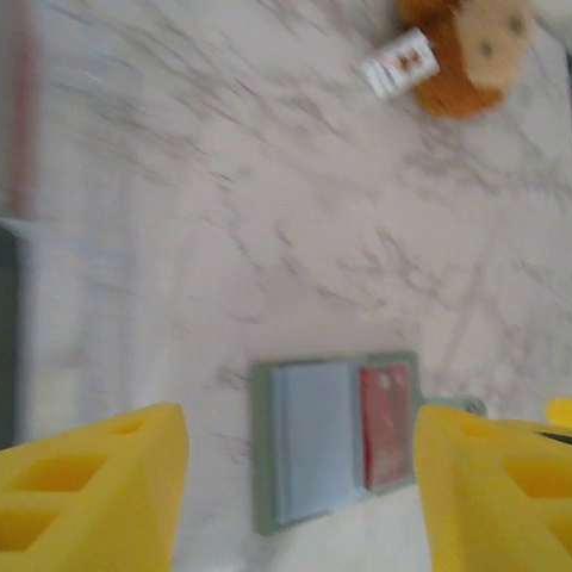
From the gripper camera's point of view, where exactly is the white tag? Please answer with x, y, z in centimeters using the axes x right, y down, z forward.
(8.6, -18.4, 38.6)
Suppose the camera sits at the origin with axes x right, y down, z forward. Where, in centimeters, is the blurred thin red strip?
(-13.7, -8.2, 23.1)
